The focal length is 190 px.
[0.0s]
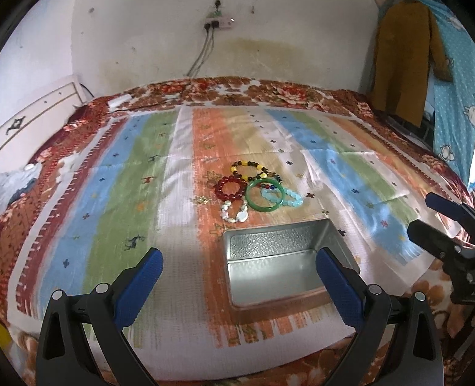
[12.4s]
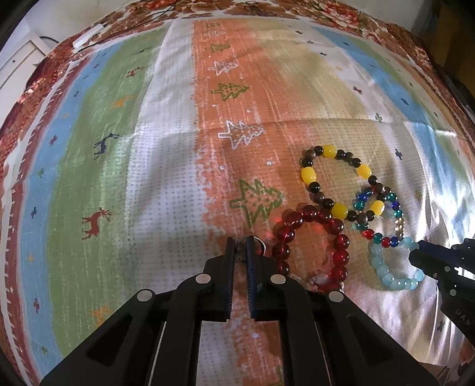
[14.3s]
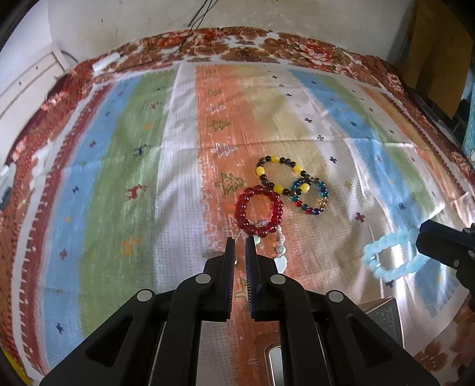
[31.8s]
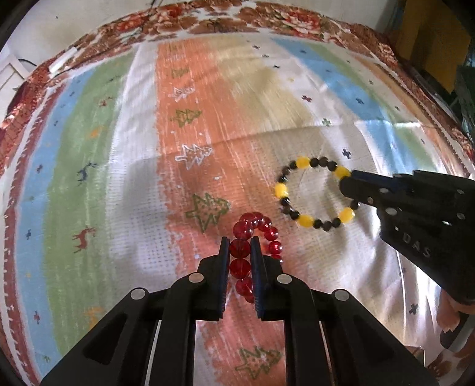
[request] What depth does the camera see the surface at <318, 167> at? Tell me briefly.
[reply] The surface at <318, 167> lies at roughly 20.4cm from the camera.
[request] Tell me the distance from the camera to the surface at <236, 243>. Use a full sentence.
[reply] In camera coordinates, the surface at <236, 243> has a depth of 11.6cm.
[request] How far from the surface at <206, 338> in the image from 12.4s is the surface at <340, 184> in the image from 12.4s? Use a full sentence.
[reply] The surface at <340, 184> in the image from 12.4s and the surface at <206, 338> in the image from 12.4s are 16.4cm apart.
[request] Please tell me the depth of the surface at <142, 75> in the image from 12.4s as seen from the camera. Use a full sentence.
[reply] The distance from the camera to the surface at <142, 75> in the image from 12.4s is 21.2cm.
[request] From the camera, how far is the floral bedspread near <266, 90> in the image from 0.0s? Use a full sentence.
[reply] Seen from the camera, the floral bedspread near <266, 90> in the image from 0.0s lies at a depth of 94.6cm.
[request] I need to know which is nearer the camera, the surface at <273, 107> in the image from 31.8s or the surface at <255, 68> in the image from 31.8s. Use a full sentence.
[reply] Of the surface at <273, 107> in the image from 31.8s and the surface at <255, 68> in the image from 31.8s, the lower depth value goes to the surface at <273, 107> in the image from 31.8s.
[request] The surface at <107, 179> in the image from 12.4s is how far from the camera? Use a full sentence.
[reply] The surface at <107, 179> in the image from 12.4s has a depth from the camera of 14.3cm.
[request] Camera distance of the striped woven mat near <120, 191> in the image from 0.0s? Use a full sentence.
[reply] Along the camera's viewing axis, the striped woven mat near <120, 191> in the image from 0.0s is 33.9cm out.
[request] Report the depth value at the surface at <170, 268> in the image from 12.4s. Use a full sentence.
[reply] Looking through the camera, the surface at <170, 268> in the image from 12.4s is about 11.8cm away.
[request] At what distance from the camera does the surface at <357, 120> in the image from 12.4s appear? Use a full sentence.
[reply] Looking through the camera, the surface at <357, 120> in the image from 12.4s is about 18.0cm away.
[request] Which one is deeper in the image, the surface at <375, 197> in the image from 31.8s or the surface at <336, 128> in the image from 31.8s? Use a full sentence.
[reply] Of the surface at <336, 128> in the image from 31.8s and the surface at <375, 197> in the image from 31.8s, the more distant from the viewpoint is the surface at <336, 128> in the image from 31.8s.
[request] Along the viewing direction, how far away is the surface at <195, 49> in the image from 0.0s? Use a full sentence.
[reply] The surface at <195, 49> in the image from 0.0s sits 83.1cm from the camera.
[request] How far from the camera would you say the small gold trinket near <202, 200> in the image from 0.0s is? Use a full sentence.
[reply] From the lens, the small gold trinket near <202, 200> in the image from 0.0s is about 33.8cm away.
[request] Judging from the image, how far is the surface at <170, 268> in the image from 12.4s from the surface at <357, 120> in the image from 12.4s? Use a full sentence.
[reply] The segment joining the surface at <170, 268> in the image from 12.4s and the surface at <357, 120> in the image from 12.4s has a length of 24.4cm.
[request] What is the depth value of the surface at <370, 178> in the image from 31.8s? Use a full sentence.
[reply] The surface at <370, 178> in the image from 31.8s lies at roughly 12.0cm from the camera.
